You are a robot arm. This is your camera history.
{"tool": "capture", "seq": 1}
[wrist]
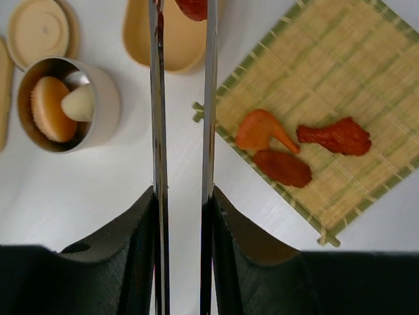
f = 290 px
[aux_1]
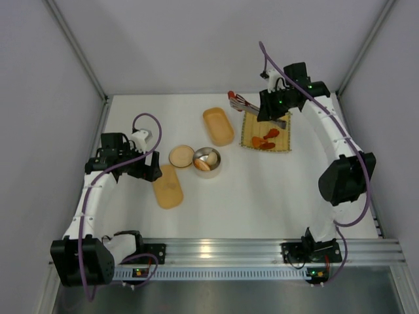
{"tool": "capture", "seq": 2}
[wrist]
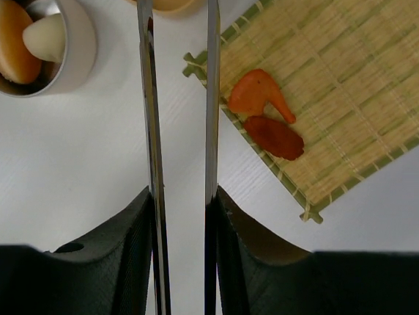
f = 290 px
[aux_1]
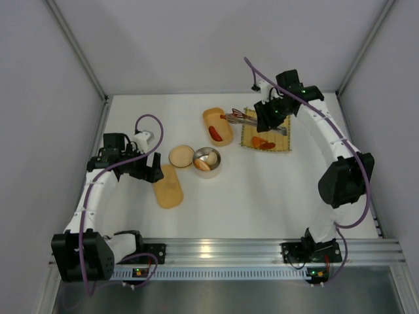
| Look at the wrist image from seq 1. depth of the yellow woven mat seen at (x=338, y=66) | 31 centimeters |
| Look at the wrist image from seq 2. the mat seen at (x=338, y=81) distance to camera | 29 centimeters |
